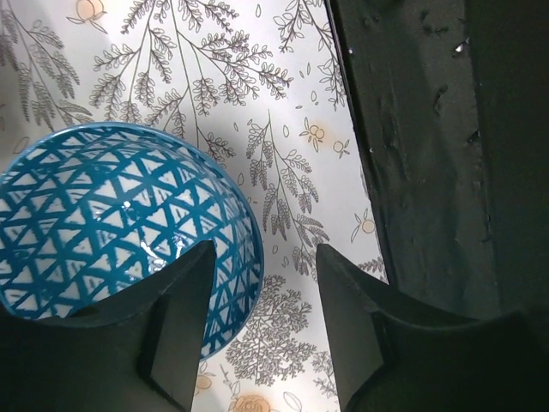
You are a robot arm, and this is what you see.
measured depth of the floral cloth at (237, 77) (millimetres): 177
remaining stroke from the gripper tips to the blue triangle-patterned bowl at (105, 202) (millimetres): 34
required lateral move for the blue triangle-patterned bowl at (105, 202): left
